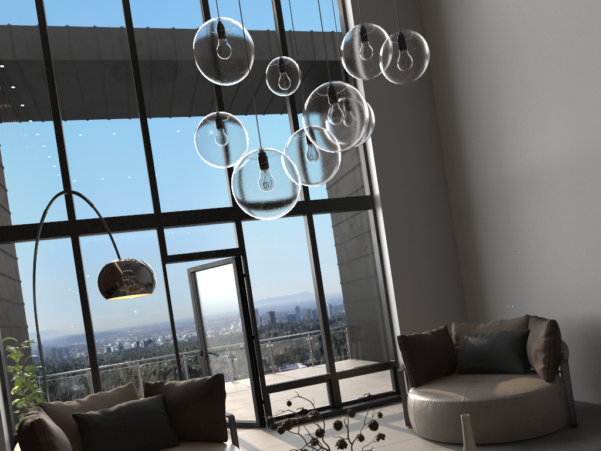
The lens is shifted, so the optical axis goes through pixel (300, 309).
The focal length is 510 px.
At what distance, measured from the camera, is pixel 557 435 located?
4019 millimetres

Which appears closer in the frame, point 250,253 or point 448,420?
point 448,420

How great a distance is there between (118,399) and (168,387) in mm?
395

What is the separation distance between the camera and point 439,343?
16.5 ft

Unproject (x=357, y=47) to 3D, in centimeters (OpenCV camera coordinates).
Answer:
(24, -108, 212)

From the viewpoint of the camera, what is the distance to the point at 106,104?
551cm

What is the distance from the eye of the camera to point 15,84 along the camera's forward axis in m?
5.26

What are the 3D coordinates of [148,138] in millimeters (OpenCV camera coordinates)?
(-1631, -1830, 5523)

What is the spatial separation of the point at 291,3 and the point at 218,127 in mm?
4960

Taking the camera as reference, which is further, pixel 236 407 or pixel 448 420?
pixel 236 407

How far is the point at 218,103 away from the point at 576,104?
142 inches

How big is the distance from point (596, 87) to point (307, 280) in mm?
3358

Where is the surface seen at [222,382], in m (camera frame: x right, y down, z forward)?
(-0.58, 0.55, 3.85)

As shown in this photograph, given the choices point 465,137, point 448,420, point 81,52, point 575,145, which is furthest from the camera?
point 465,137

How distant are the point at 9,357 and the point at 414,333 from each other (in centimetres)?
403

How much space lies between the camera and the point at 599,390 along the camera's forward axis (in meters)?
4.70

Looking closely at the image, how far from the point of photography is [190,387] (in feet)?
12.8

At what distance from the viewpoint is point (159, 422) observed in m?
3.76

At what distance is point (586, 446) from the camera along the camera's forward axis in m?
3.69

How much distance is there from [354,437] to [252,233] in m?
2.57

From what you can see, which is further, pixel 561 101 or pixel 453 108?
pixel 453 108

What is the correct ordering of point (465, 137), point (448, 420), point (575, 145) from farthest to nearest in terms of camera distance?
point (465, 137), point (575, 145), point (448, 420)

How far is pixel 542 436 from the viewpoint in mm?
4046
